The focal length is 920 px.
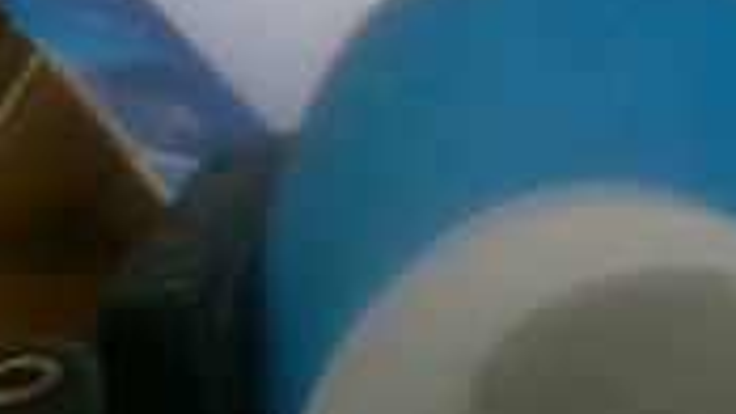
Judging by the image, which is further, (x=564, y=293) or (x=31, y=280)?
(x=31, y=280)

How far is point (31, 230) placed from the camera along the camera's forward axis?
0.404 m

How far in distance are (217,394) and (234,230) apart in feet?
0.050

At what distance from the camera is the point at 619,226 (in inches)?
2.24

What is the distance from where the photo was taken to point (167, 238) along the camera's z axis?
0.084m

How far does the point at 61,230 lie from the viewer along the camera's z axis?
0.425 metres

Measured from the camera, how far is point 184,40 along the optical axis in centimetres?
44.6

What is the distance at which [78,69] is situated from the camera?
0.973ft

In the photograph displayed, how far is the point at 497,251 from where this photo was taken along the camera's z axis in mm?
58

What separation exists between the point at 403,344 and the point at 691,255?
0.061ft

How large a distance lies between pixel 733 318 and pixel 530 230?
0.013 metres

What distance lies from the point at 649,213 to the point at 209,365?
0.121ft

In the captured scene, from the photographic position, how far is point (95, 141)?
0.388m

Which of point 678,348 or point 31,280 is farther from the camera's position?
point 31,280

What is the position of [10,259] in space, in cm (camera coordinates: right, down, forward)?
(-14.1, 2.0, 37.9)

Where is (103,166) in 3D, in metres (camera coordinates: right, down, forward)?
(-0.117, -0.019, 0.422)

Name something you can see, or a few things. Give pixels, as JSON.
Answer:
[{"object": "bottle", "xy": [594, 183]}]
